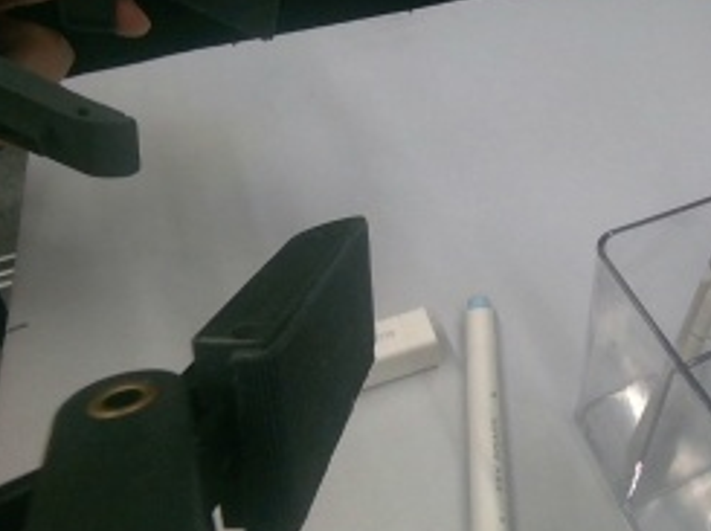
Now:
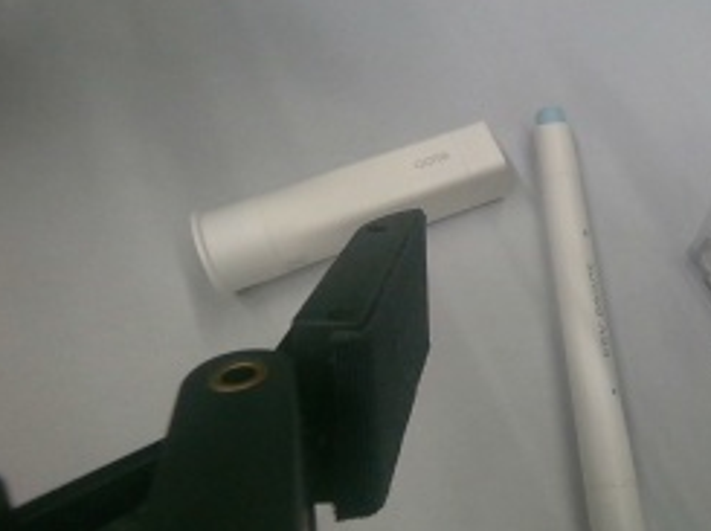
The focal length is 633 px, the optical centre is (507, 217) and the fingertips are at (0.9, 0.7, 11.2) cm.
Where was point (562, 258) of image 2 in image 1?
[473, 413]
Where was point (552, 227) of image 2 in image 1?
[470, 389]
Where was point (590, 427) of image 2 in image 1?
out of view
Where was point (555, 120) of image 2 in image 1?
[481, 306]
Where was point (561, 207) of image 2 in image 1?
[478, 373]
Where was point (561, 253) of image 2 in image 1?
[473, 409]
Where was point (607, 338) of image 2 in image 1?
[503, 477]
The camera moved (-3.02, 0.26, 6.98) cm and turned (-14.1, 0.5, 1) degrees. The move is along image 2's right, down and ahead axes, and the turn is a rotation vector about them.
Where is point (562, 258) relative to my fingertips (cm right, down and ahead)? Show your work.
Same point in image 1: (473, 413)
Lens distortion: small
Corrected for the turn = (473, 413) rotated by (14.1, -0.5, -1) degrees = (471, 252)
Disparity in x = 471 - 562 = -91 px
Pixels from centre = 471 - 507 = -36 px
Depth = (focal length * move right - pixels from centre * move ahead) / disparity = (633 * (-3.02) - (-36) * 6.98) / (-91) = (-1911.66 - (-251.28)) / (-91) = -1660.38 / (-91) = 18.2 cm
Right of the camera = (x - centre x) * depth / focal length = (562 - 507) * 18.2 / 633 = 1.6 cm
Down from the camera = (y - centre y) * depth / focal length = (258 - 217) * 18.2 / 633 = 1.2 cm
From the fingertips = (right, down, depth) - fingertips = (1.6, 1.2, 18.2) - (0.9, 0.7, 11.2) = (0.7, 0.5, 7.0) cm
Between the fingers? no
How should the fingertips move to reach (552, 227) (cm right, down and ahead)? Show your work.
Same point in image 1: (470, 389)
Lens distortion: small
Corrected for the turn = (470, 389) rotated by (14.1, -0.5, -1) degrees = (467, 230)
Disparity in x = 467 - 552 = -85 px
Pixels from centre = 467 - 507 = -40 px
Depth = (focal length * move right - pixels from centre * move ahead) / disparity = (633 * (-3.02) - (-40) * 6.98) / (-85) = (-1911.66 - (-279.2)) / (-85) = -1632.46 / (-85) = 19.2 cm
Right of the camera = (x - centre x) * depth / focal length = (552 - 507) * 19.2 / 633 = 1.4 cm
Down from the camera = (y - centre y) * depth / focal length = (227 - 217) * 19.2 / 633 = 0.3 cm
From the fingertips = (right, down, depth) - fingertips = (1.4, 0.3, 19.2) - (0.9, 0.7, 11.2) = (0.5, -0.4, 8.0) cm
Between the fingers? no
